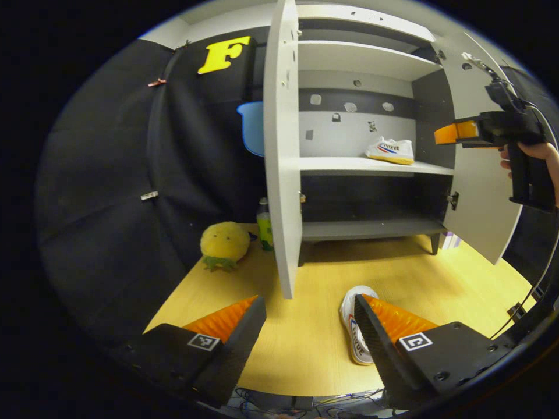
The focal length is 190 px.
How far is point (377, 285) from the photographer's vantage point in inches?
16.02

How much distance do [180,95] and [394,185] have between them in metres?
1.132

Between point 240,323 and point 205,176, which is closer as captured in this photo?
point 240,323

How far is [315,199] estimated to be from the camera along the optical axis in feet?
2.330

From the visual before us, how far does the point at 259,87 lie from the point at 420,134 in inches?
28.14

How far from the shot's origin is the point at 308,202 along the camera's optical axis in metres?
0.721

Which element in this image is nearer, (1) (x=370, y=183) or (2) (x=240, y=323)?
(2) (x=240, y=323)

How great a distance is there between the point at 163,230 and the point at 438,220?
1.181 meters

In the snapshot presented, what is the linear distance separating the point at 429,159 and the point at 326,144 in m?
0.393

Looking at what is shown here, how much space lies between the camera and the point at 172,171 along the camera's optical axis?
0.795m

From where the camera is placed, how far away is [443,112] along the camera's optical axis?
327 millimetres

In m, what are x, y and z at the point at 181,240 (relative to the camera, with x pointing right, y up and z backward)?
(-0.538, -0.182, -0.899)

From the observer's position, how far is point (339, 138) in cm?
61.7

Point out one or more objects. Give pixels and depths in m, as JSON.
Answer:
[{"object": "small bottle", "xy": [264, 224], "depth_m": 0.577}, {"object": "yellow plush toy", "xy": [223, 243], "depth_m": 0.522}, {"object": "tabletop", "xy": [297, 349], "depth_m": 0.265}]

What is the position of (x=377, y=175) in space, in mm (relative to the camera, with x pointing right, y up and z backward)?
(378, 155, -646)

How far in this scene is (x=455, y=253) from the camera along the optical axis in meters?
0.432

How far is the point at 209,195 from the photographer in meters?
0.853

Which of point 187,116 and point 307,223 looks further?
point 187,116
